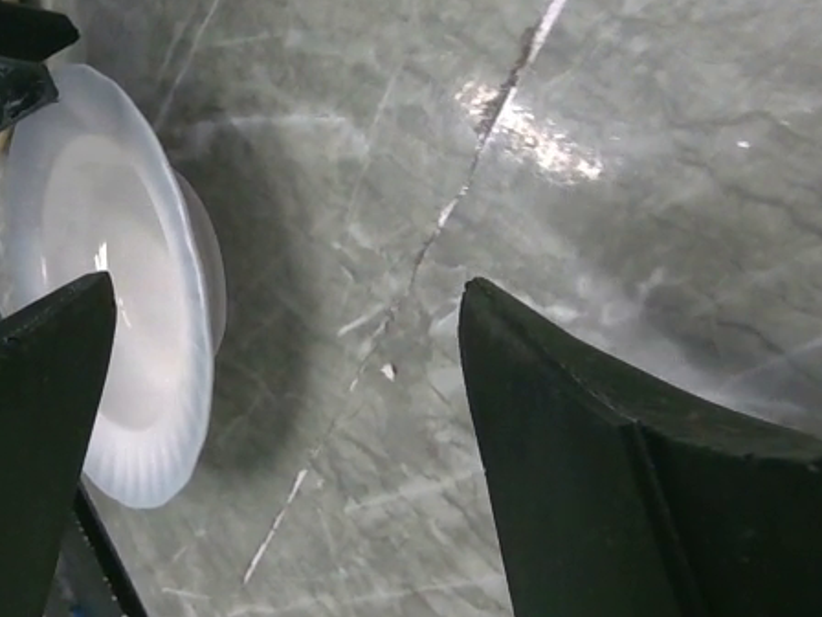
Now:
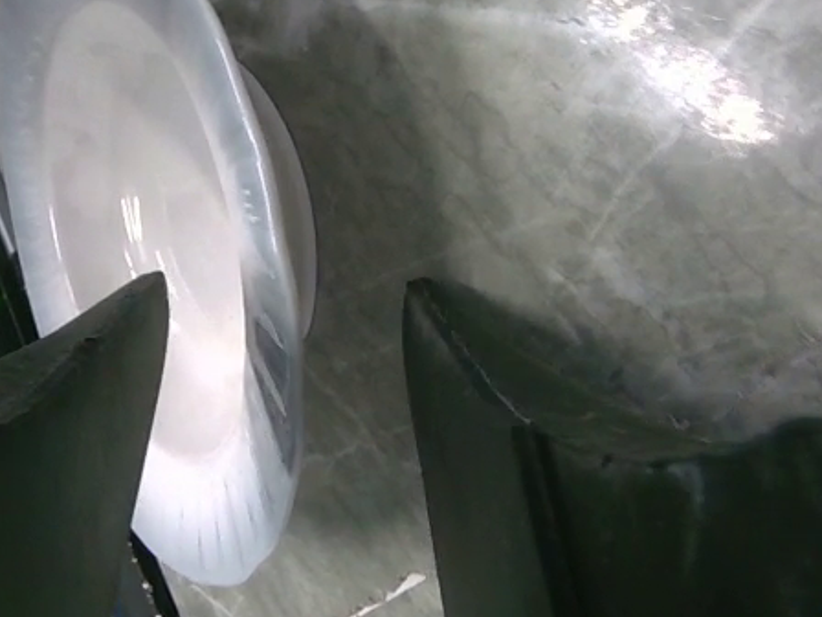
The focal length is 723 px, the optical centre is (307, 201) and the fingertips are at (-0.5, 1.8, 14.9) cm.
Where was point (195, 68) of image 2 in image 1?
[145, 159]
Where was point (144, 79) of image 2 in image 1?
[111, 181]
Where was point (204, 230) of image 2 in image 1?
[152, 275]
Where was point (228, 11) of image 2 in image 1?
[162, 136]
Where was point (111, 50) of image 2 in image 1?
[89, 166]
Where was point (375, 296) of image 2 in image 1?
[257, 290]
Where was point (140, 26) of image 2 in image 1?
[109, 147]
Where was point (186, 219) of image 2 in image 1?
[139, 272]
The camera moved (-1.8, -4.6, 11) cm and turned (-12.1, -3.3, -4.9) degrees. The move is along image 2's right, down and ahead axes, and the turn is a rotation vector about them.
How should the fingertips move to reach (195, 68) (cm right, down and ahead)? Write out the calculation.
Same point in image 1: (145, 159)
Lens distortion: small
With the camera's turn undone = (145, 159) rotated by (12.1, 3.3, 4.9) degrees = (194, -9)
Shift in y = -9 - 68 = -77 px
Pixels from centre = -9 - 201 = -210 px
Depth = (focal length * move down - pixels from centre * move ahead) / shift = (723 * (-4.6) - (-210) * 11) / (-77) = (-3325.8 - (-2310)) / (-77) = -1015.8 / (-77) = 13.2 cm
Right of the camera = (x - centre x) * depth / focal length = (195 - 307) * 13.2 / 723 = -2.0 cm
Down from the camera = (y - centre y) * depth / focal length = (68 - 201) * 13.2 / 723 = -2.4 cm
Offset = (right, down, depth) - fingertips = (-2.0, -2.4, 13.2) - (-0.5, 1.8, 14.9) = (-1.5, -4.2, -1.7) cm
Is that point where the fingertips would close? no
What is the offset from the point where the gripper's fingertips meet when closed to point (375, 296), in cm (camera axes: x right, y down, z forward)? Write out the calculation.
Same point in image 1: (257, 290)
Lens distortion: small
With the camera's turn undone = (257, 290) rotated by (12.1, 3.3, 4.9) degrees = (298, 134)
Shift in y = 134 - 296 = -162 px
Pixels from centre = 134 - 201 = -67 px
Depth = (focal length * move down - pixels from centre * move ahead) / shift = (723 * (-4.6) - (-67) * 11) / (-162) = (-3325.8 - (-737)) / (-162) = -2588.8 / (-162) = 16.0 cm
Right of the camera = (x - centre x) * depth / focal length = (375 - 307) * 16.0 / 723 = 1.5 cm
Down from the camera = (y - centre y) * depth / focal length = (296 - 201) * 16.0 / 723 = 2.1 cm
Offset = (right, down, depth) - fingertips = (1.5, 2.1, 16.0) - (-0.5, 1.8, 14.9) = (2.0, 0.3, 1.1) cm
Is that point where the fingertips would close? maybe
